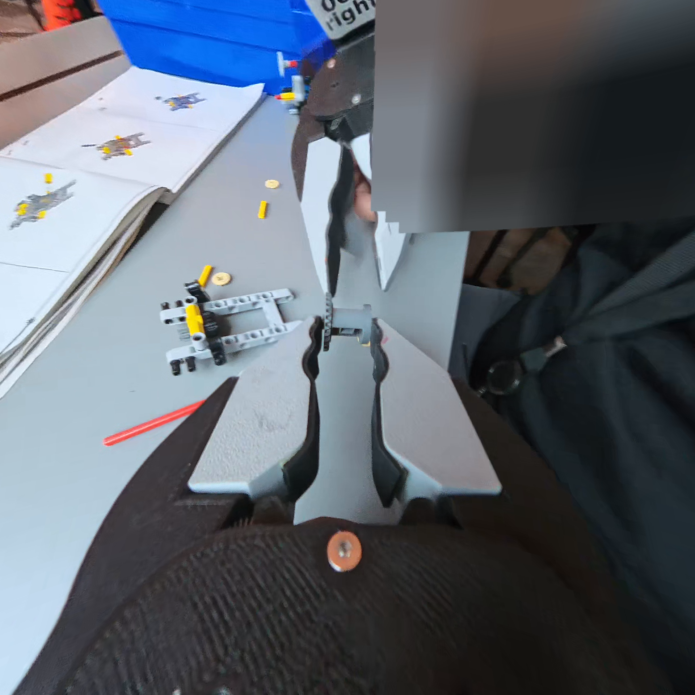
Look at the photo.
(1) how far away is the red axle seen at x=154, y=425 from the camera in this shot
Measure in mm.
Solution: The red axle seen at x=154, y=425 sits about 163 mm away.
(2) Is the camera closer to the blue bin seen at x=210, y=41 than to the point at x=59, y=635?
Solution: no
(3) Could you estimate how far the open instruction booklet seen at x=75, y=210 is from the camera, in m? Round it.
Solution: I'd say 0.24 m.
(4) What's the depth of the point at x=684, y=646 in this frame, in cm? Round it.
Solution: About 15 cm.
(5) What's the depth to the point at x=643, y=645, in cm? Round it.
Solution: About 18 cm.
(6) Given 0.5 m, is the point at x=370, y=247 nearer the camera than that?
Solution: yes
